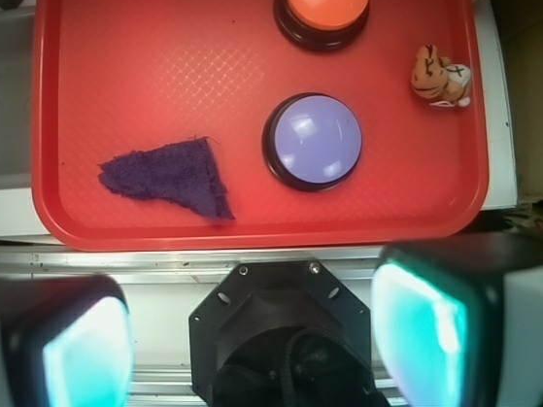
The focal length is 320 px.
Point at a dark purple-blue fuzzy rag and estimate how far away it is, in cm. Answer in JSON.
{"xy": [171, 177], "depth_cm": 27.3}
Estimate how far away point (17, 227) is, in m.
0.282
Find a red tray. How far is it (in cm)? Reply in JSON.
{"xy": [151, 38], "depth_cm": 29.1}
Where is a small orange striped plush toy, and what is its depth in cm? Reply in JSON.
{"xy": [439, 76], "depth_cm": 26.5}
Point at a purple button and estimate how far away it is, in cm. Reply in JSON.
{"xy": [314, 142], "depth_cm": 26.0}
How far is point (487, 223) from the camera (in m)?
0.298
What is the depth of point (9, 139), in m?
0.286
